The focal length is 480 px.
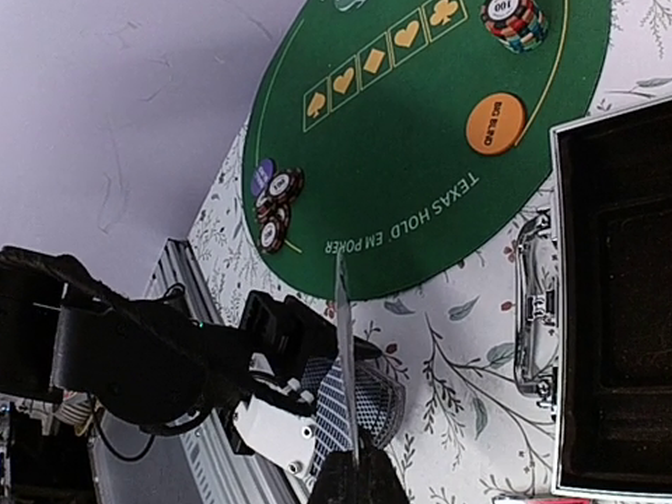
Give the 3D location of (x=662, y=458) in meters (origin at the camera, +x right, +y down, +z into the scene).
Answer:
(0.160, 0.105, 0.184)

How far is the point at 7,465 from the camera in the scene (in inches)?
111.65

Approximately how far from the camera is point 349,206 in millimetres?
428

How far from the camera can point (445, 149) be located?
1.168ft

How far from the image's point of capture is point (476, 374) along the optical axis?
29.4 centimetres

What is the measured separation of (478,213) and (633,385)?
0.160 m

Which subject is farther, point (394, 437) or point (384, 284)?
point (384, 284)

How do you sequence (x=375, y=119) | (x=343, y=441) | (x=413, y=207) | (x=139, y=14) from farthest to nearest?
(x=139, y=14) > (x=375, y=119) > (x=413, y=207) > (x=343, y=441)

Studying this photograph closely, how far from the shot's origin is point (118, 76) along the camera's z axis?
23.46 inches

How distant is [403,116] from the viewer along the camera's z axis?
1.315ft

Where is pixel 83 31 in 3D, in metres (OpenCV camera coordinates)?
(-0.346, -0.293, 0.538)

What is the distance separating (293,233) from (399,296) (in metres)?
0.164

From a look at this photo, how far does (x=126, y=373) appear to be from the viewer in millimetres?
190

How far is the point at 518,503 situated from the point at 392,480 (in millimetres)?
219

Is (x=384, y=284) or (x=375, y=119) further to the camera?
(x=375, y=119)

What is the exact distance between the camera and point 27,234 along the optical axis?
647mm

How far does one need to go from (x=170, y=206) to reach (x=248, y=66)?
0.255 metres

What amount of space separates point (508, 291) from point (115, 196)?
614 millimetres

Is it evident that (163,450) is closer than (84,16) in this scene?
No

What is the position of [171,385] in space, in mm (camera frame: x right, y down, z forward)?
(-74, 60, 200)

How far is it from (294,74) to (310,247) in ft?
0.812

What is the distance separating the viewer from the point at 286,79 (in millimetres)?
587

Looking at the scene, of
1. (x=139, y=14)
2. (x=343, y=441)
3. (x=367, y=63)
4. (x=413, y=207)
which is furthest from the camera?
(x=139, y=14)
